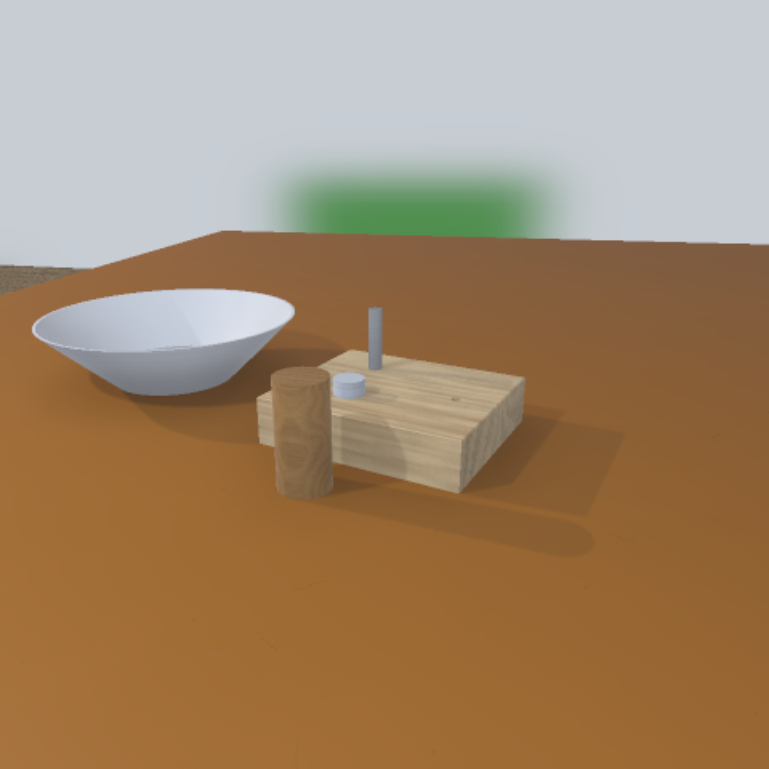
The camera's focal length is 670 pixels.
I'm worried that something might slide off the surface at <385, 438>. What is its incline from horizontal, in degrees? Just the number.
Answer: 90
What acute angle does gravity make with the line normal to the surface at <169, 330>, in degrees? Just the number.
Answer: 44
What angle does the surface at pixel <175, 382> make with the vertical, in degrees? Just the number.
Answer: 46
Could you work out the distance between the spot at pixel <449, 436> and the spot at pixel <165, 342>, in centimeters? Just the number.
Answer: 27
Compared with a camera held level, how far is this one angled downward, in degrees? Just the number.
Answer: 20
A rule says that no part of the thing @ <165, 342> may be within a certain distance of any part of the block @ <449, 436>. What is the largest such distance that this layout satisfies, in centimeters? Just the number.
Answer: 4
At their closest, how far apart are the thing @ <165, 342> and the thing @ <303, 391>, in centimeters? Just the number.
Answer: 9
